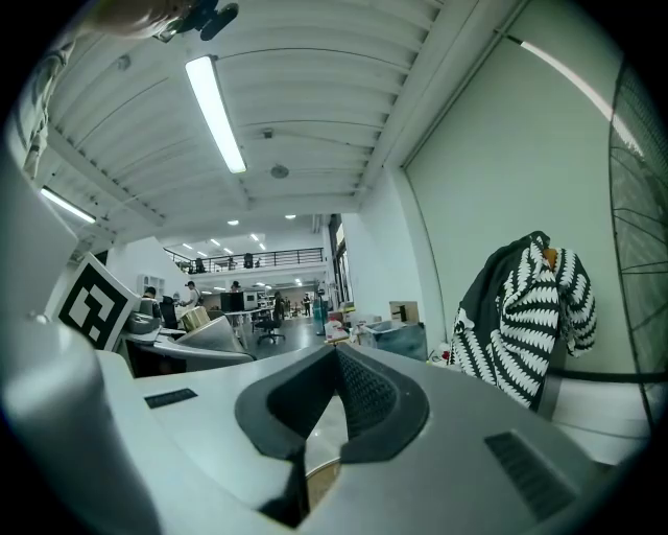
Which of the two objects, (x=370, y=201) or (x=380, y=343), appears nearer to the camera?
(x=380, y=343)

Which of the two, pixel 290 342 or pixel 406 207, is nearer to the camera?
pixel 406 207

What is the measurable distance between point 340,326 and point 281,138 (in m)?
2.531

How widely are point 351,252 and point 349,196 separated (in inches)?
47.66

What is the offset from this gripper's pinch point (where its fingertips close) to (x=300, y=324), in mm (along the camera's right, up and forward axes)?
(-936, -1465, 3872)

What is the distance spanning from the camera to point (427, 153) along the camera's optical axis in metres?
1.263

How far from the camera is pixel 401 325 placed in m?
1.370

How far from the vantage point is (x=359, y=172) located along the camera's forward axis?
2116mm

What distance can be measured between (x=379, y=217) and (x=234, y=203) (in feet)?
7.594

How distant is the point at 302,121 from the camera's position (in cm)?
124.3

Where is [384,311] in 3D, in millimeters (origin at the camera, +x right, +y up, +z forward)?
(683, -630, 2114)

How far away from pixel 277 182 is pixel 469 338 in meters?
2.585

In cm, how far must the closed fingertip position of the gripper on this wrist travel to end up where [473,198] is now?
144.7

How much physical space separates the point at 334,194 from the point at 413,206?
58.32 inches

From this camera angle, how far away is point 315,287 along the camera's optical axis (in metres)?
4.158

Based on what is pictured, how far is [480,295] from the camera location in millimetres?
484

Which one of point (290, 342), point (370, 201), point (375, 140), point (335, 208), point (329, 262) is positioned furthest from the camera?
point (329, 262)

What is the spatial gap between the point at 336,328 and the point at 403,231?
5.180 ft

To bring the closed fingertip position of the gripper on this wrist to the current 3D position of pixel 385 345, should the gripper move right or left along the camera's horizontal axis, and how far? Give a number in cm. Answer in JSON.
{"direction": "right", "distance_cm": 42.2}

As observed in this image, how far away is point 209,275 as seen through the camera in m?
3.700

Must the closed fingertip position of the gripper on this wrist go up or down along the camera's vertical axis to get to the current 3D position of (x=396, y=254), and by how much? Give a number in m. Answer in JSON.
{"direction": "up", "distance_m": 0.198}

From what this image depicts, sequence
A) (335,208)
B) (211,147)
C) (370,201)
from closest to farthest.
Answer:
(211,147) → (370,201) → (335,208)

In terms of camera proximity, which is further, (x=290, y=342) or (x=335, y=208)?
(x=290, y=342)

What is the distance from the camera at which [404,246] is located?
158.8cm

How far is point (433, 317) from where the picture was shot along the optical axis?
1319 mm

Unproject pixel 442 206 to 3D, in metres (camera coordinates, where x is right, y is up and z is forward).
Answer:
(0.984, 0.562, 1.250)

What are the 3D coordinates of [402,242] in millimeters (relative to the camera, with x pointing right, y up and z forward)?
(716, 259, 1614)
